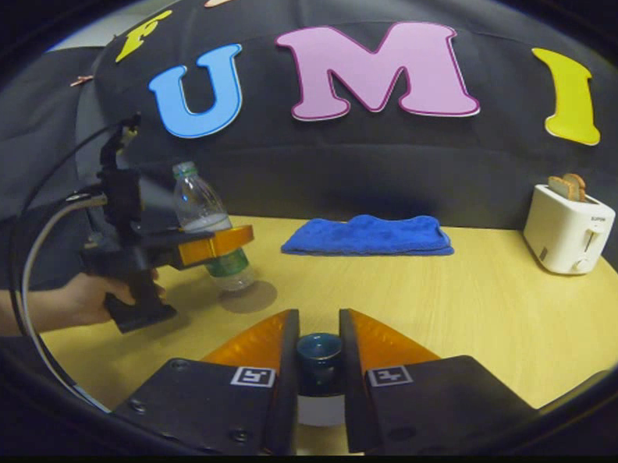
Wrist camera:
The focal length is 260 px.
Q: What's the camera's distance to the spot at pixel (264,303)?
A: About 388 millimetres.
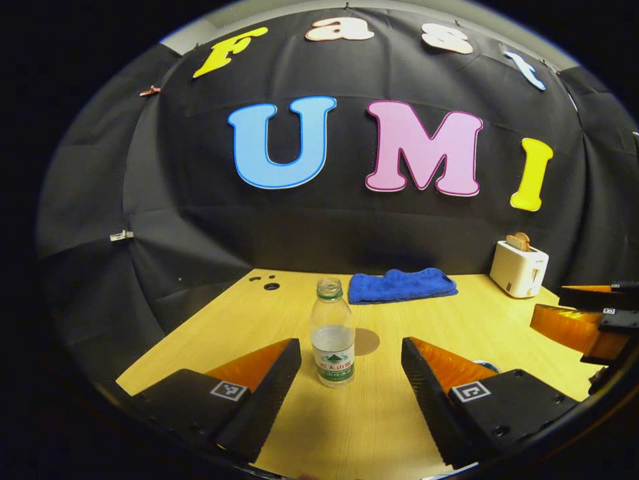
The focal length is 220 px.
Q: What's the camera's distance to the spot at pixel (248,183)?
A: About 593 millimetres.
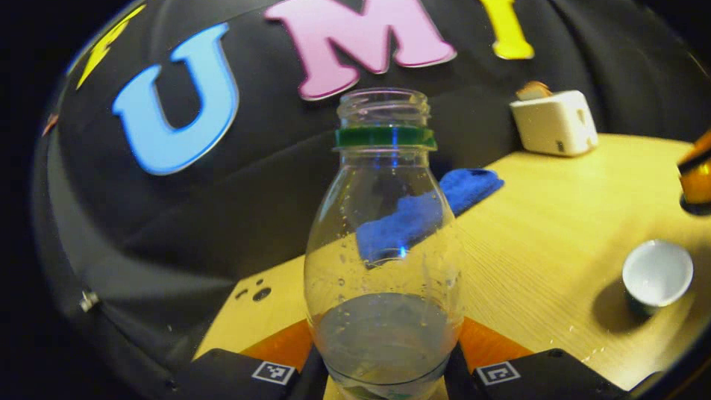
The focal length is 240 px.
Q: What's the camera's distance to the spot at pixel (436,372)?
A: About 73 millimetres.
